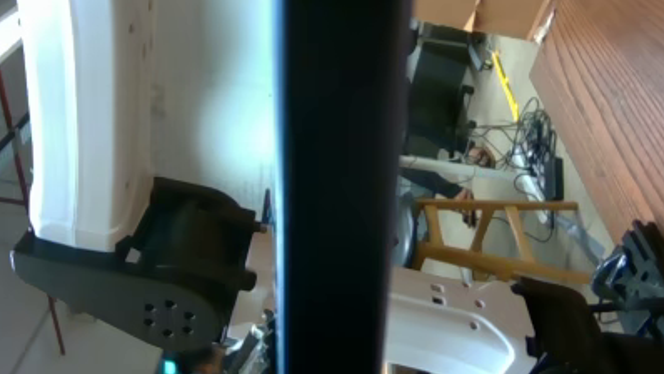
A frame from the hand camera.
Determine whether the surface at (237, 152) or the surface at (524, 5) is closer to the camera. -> surface at (524, 5)
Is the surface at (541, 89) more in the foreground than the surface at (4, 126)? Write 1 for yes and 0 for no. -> 1
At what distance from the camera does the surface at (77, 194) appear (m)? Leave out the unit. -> 0.289
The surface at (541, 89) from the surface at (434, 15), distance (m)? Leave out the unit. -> 0.184
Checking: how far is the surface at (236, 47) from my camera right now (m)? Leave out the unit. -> 3.968
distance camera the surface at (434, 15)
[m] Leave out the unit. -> 0.774
